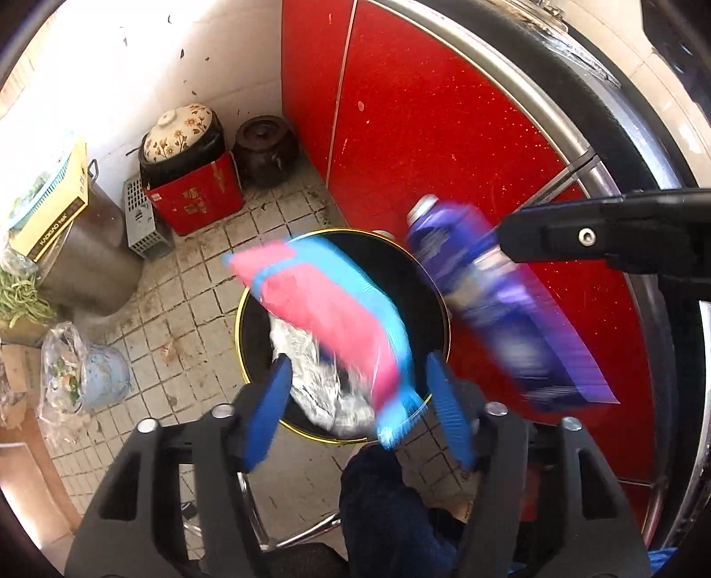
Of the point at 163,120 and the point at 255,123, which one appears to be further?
the point at 255,123

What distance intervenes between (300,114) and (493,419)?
0.850 meters

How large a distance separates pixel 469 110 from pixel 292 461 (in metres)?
0.873

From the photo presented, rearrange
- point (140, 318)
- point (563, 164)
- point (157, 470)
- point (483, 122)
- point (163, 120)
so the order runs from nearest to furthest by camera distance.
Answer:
point (157, 470) < point (563, 164) < point (483, 122) < point (163, 120) < point (140, 318)

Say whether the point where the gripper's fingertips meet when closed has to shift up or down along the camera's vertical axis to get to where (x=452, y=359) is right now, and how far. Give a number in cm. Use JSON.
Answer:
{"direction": "down", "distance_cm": 10.8}

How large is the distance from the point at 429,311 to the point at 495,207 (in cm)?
15.5

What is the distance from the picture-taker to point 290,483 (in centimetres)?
64.3

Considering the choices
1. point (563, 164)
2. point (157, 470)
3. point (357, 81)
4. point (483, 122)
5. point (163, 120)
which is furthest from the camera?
point (163, 120)

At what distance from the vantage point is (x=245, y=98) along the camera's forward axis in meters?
0.676

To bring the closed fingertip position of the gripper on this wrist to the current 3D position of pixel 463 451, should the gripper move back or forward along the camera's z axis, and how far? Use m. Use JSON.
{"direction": "back", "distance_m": 0.063}

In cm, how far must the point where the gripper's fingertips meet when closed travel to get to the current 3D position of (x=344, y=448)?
71.6

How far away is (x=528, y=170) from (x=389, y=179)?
10.86 inches

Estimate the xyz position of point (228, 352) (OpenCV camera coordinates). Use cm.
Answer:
(-37.6, 18.7, 72.4)

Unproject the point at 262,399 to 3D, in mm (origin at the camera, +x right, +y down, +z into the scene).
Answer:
(-33, 39, 86)

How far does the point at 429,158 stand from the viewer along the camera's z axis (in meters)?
0.330

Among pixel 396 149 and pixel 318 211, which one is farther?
pixel 318 211

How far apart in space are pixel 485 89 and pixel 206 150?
25.70 inches

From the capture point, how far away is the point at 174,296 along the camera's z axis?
734 millimetres

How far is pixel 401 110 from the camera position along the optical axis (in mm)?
323

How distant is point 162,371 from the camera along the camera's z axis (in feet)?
2.182

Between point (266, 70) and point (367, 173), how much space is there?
54.6 centimetres

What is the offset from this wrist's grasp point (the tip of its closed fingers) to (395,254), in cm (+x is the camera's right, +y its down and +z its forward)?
(4.9, -7.7, 20.6)

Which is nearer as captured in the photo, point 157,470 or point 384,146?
point 157,470

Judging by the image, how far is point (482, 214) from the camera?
294 mm

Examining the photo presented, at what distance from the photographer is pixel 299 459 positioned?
0.670m

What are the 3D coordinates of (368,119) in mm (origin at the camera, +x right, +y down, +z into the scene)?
(20, -292, 409)

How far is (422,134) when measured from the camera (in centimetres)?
31.5
